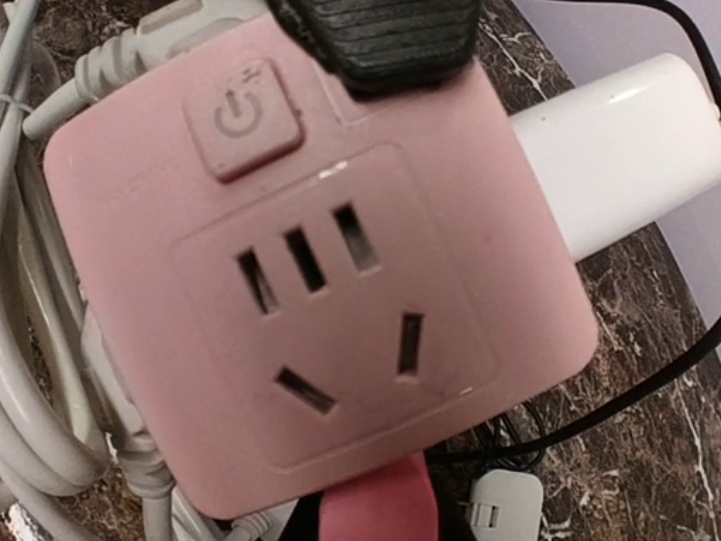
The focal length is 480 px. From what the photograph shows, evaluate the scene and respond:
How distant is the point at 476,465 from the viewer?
0.982 feet

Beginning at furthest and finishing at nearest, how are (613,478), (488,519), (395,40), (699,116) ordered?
(613,478) → (488,519) → (699,116) → (395,40)

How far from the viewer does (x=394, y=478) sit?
65mm

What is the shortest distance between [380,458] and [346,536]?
0.051 ft

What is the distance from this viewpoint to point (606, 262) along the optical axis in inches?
17.17

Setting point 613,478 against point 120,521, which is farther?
point 613,478

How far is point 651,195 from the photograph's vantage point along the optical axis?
0.072m

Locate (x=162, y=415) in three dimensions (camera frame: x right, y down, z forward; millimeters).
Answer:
(-26, 19, 58)

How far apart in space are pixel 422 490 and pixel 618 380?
15.72 inches

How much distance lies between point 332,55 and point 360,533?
6.4cm

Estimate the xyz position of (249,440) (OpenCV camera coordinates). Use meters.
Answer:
(-0.014, 0.022, 0.059)

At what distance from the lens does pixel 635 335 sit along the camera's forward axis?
42.0cm

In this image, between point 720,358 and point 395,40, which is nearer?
point 395,40

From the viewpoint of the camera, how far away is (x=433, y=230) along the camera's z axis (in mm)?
56

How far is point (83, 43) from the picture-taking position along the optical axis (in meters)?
0.279

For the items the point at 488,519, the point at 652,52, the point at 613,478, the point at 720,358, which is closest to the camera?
the point at 488,519

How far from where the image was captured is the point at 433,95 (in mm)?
54

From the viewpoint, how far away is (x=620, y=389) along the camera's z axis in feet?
1.260

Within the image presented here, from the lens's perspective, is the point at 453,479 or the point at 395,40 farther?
the point at 453,479

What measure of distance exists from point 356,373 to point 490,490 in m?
0.270

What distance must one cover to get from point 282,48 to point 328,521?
2.53 inches

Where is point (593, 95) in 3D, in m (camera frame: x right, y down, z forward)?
(0.040, -0.030, 0.073)

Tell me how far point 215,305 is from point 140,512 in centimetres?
4.3
